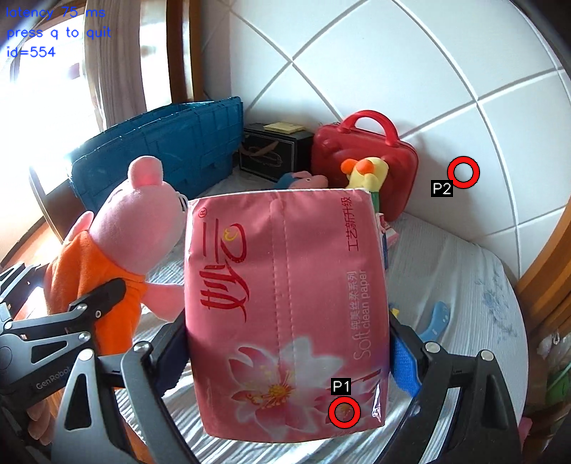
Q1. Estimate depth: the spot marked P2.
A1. Approximately 46.4 cm

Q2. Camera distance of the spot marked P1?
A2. Approximately 7.2 cm

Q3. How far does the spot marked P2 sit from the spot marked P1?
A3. Approximately 69.1 cm

